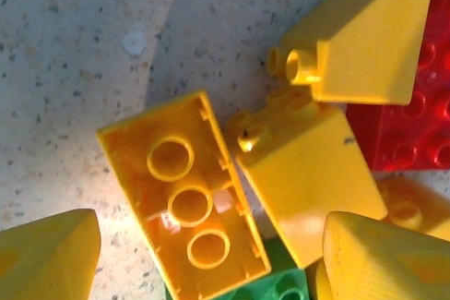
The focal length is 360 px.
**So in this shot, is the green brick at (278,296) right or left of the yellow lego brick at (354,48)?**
left

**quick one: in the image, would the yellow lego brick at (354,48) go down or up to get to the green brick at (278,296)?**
down

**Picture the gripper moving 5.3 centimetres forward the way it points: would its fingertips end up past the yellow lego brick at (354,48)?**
yes

